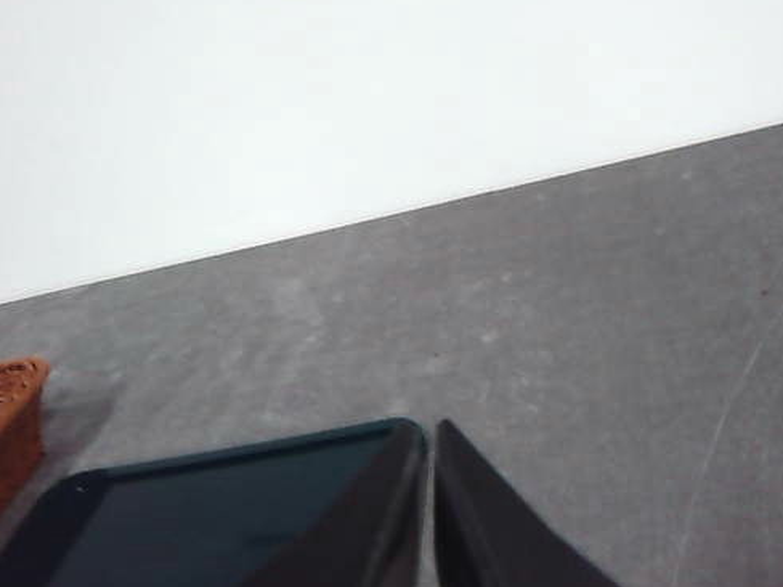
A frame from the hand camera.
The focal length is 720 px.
How far is the flat dark tray @ (201, 533) from the end effector fingertips? A rough figure will do. Answer: 34 centimetres
